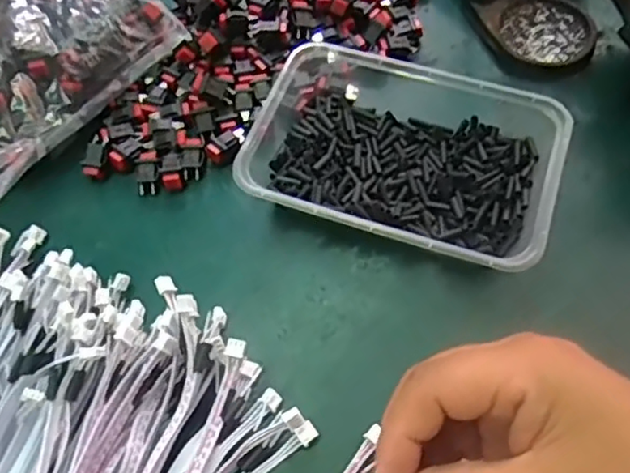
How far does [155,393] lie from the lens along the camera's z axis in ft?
1.012

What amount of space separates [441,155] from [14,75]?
25.0 cm

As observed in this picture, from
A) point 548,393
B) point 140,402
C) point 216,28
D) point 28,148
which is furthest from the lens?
point 216,28

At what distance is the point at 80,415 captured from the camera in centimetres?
29.2

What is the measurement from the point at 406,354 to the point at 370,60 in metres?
0.174

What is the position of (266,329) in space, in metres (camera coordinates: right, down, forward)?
(-0.025, 0.049, 0.335)

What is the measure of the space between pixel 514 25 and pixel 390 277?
204 millimetres

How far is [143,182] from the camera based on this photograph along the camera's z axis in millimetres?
371

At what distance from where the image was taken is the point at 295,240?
364mm

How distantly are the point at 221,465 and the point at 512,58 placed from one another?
30.3 centimetres

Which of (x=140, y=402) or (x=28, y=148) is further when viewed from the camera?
(x=28, y=148)

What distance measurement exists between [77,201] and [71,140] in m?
0.042

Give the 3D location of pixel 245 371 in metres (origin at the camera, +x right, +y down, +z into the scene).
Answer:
(-0.035, 0.067, 0.317)

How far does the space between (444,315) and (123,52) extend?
9.80 inches

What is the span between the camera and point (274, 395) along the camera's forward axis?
0.312m

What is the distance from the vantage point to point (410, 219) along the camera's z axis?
350 mm

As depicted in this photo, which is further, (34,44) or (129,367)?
(34,44)

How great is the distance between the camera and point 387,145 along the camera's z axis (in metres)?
0.378

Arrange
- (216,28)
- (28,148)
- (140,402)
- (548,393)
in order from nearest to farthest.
1. (548,393)
2. (140,402)
3. (28,148)
4. (216,28)

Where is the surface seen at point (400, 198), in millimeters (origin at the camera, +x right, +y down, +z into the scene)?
(48, -21, 359)

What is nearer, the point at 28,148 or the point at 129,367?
the point at 129,367

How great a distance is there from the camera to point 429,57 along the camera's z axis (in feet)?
1.380

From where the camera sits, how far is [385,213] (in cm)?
34.6
